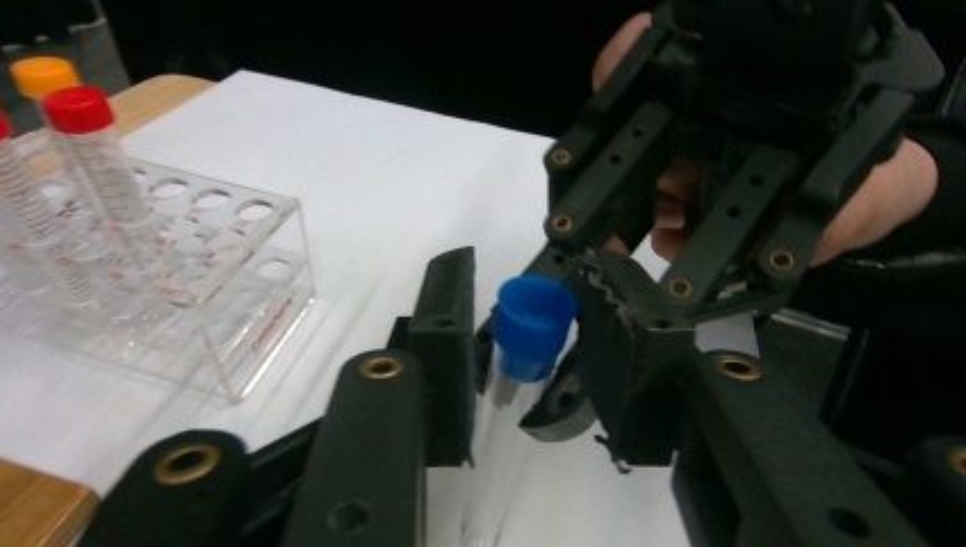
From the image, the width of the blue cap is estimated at 1.6 cm.
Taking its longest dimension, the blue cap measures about 2.4 cm.
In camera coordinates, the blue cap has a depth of 10.0 cm.
